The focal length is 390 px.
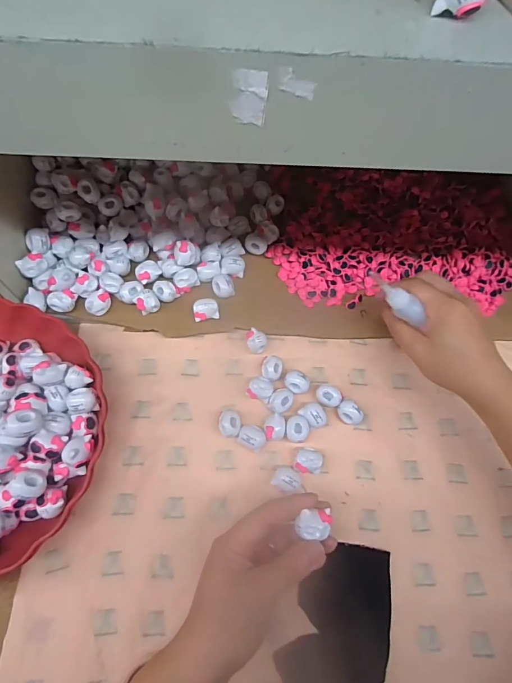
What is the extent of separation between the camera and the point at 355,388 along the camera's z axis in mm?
403

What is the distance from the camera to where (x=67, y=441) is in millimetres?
323

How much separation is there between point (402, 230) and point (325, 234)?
0.093 meters

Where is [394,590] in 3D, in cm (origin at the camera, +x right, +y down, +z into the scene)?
(11.7, 21.0, 32.9)

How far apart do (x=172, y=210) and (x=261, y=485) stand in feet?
0.980

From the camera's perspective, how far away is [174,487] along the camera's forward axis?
1.164 ft

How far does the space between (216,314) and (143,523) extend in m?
0.205

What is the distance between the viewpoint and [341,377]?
1.329ft

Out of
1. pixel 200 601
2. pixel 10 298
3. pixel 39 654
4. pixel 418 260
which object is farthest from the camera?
pixel 418 260

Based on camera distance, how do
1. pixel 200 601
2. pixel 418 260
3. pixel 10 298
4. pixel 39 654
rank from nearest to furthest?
1. pixel 200 601
2. pixel 39 654
3. pixel 10 298
4. pixel 418 260

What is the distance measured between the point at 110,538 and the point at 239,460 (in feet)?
0.420

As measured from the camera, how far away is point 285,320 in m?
0.414

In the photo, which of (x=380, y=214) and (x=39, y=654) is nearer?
(x=39, y=654)

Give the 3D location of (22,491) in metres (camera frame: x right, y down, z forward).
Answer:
(-0.178, 0.115, 0.296)

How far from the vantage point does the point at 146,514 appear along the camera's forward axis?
0.345 meters

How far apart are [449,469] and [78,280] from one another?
0.408m

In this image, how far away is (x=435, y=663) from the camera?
0.311 meters

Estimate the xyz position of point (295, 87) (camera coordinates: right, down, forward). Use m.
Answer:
(0.018, -0.120, 0.184)

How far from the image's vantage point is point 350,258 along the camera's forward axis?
437mm

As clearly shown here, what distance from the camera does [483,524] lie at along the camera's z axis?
1.156 ft

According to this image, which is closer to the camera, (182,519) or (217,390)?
(182,519)

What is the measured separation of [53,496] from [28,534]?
0.048 m
